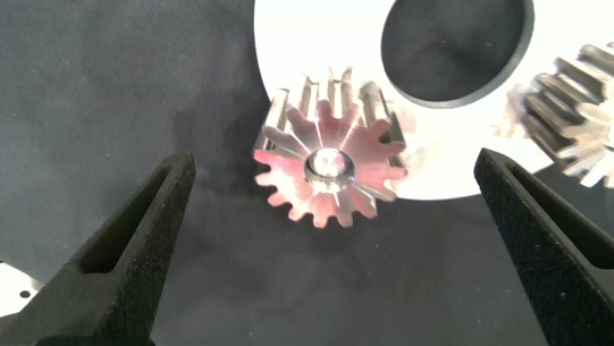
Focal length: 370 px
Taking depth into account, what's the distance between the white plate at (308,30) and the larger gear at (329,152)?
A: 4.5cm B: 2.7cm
A

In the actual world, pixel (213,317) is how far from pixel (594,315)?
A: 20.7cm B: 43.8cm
A

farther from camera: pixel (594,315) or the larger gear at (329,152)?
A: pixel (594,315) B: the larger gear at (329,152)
B

